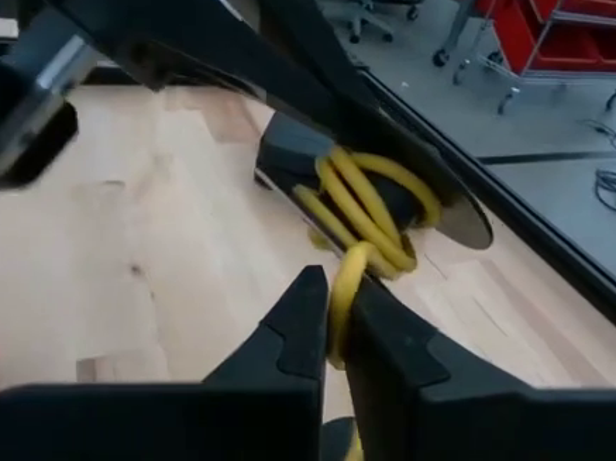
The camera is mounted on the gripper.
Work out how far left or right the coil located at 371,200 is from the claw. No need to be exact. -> Should be 1 cm right.
